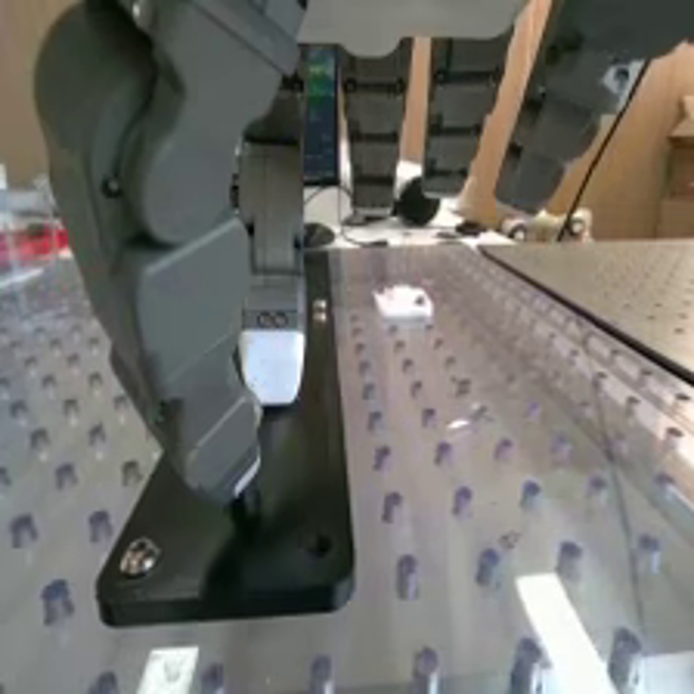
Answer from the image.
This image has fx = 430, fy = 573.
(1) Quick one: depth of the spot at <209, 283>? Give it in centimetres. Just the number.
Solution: 7.5
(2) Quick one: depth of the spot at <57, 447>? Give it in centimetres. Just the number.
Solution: 17.9
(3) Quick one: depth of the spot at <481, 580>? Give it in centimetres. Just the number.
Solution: 12.1
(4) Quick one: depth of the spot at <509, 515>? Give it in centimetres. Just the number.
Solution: 14.2
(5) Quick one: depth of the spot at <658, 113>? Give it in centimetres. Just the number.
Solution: 274.8
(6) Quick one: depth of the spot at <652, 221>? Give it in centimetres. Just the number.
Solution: 290.0
